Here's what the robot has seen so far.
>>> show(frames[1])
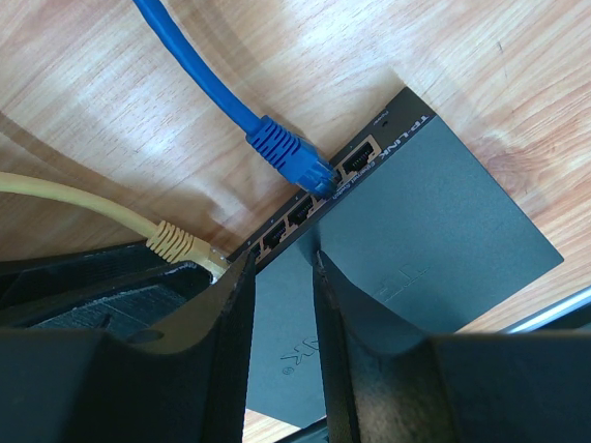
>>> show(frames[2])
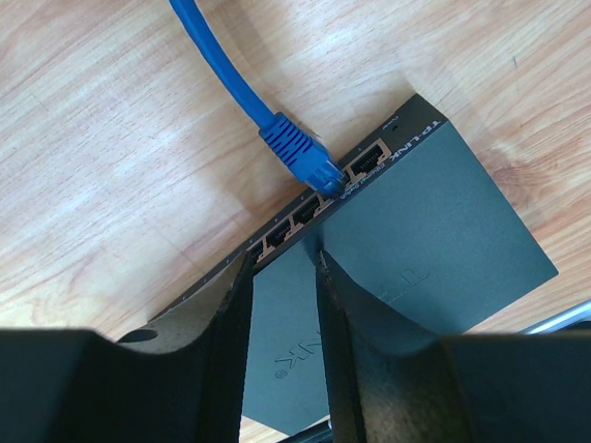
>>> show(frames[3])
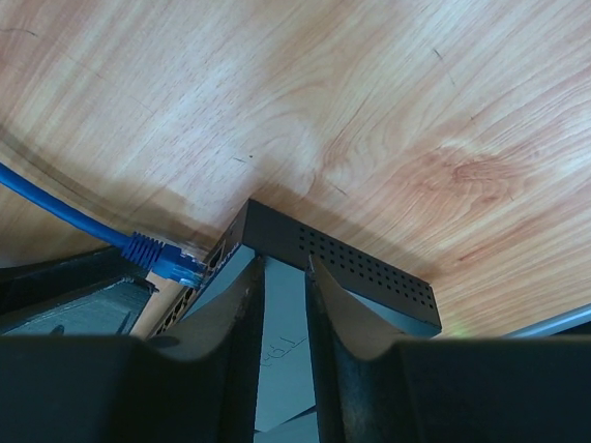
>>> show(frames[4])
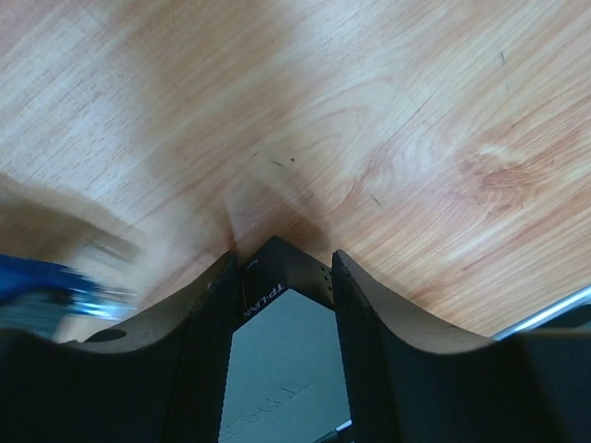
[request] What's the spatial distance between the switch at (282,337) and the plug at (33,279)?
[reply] Approximately 0.081m.
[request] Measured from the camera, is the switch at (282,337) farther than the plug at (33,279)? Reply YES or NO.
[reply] YES
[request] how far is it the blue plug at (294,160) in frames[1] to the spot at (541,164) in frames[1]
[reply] They're about 0.110m apart.
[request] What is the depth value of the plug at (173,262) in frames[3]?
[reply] Approximately 0.170m.
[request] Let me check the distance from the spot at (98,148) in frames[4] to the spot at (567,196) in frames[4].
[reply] Best guess: 0.178m.
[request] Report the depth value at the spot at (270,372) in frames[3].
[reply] Looks like 0.212m.
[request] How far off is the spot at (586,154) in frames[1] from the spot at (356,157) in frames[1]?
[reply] The distance is about 0.104m.
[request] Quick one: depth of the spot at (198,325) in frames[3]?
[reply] Somewhere near 0.082m.
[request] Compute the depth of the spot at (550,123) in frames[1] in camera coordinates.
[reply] It's 0.157m away.
